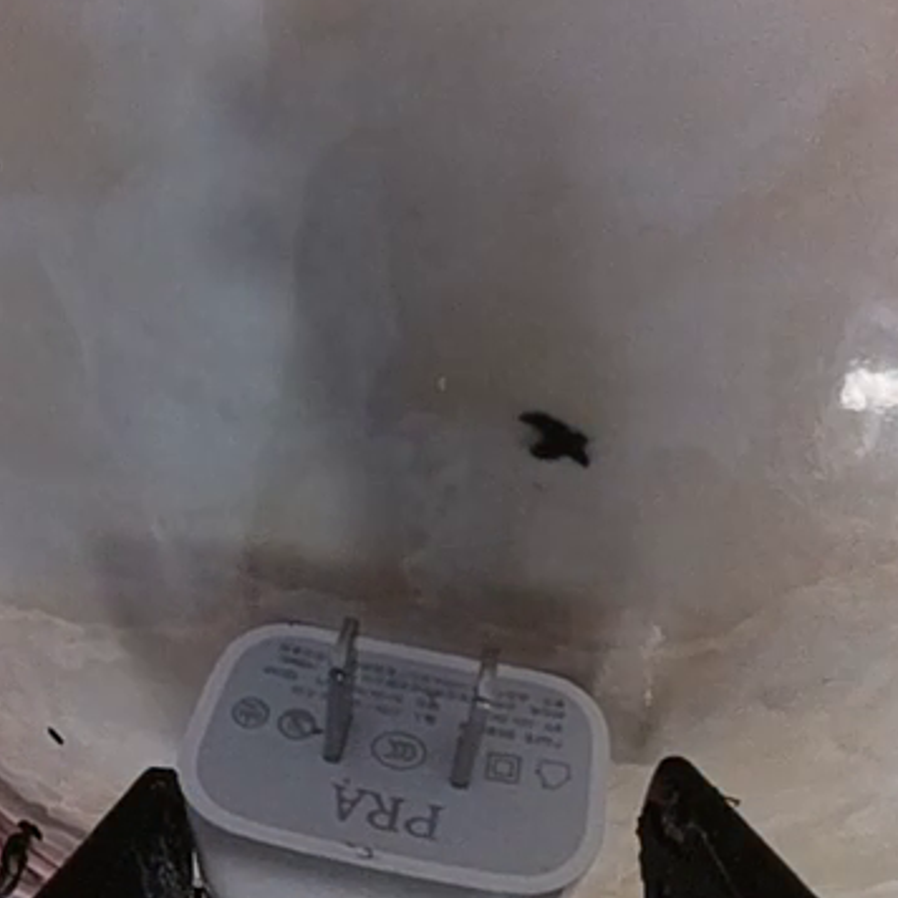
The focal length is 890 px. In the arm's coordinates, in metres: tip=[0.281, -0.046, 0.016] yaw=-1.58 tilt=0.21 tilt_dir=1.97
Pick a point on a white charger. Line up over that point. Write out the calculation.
White charger: at (397, 798)
Going straight down, the gripper lands at: (414, 805)
Offset right in the picture ≈ 0.000 m
Offset up in the picture ≈ 0.018 m
Picture right, in the arm's axes = (cos(yaw), sin(yaw)) = (cos(-1.58), sin(-1.58)) = (-0.009, -1.000)
Picture up, in the arm's axes = (-sin(yaw), cos(yaw)) = (1.000, -0.009)
Move = offset right × picture right + offset up × picture up = 0.000 × (-0.009, -1.000) + 0.018 × (1.000, -0.009) = (0.018, 0.000) m
Target = tip + move = (0.281, -0.046) + (0.018, 0.000) = (0.299, -0.046) m
Distance to move = √(0.018² + 0.000²) = 0.018 m
Already lined up (within 0.02 m)? 0.018 < 0.02, so yes
